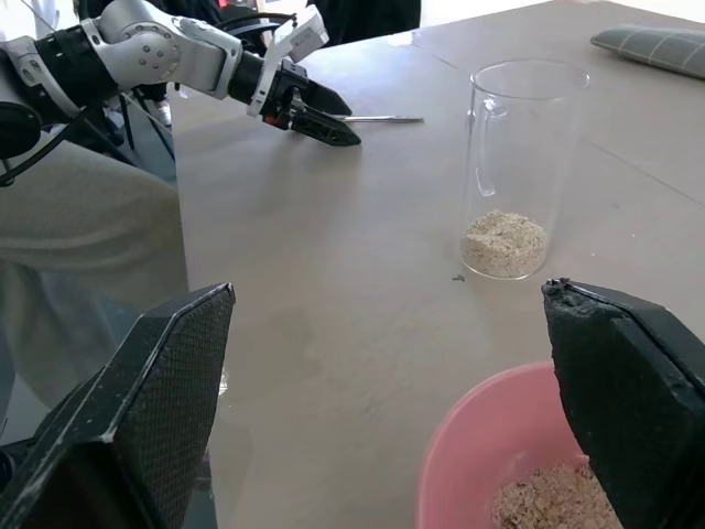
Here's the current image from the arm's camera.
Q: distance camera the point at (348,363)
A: 0.265 meters.
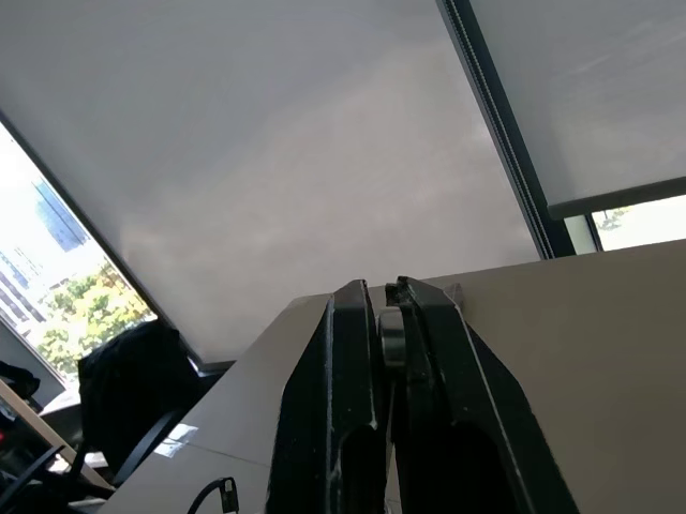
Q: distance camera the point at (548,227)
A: 0.775 meters.
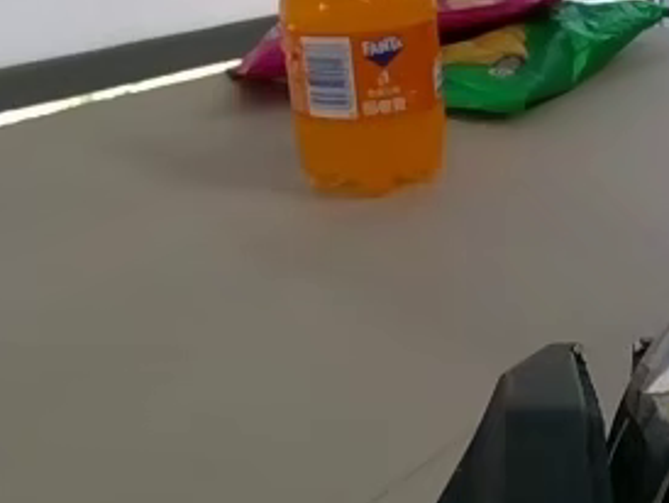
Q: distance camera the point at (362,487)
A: 0.223 meters.
